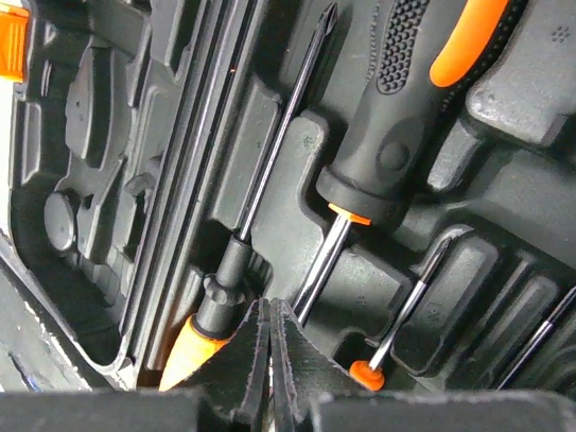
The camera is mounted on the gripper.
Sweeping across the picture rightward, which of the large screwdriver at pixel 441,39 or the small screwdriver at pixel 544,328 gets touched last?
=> the small screwdriver
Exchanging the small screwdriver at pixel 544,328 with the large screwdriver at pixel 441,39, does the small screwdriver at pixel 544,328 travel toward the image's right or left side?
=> left
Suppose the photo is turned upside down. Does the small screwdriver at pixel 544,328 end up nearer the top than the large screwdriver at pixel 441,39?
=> yes
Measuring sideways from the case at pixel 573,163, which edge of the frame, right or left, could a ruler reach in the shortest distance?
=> right
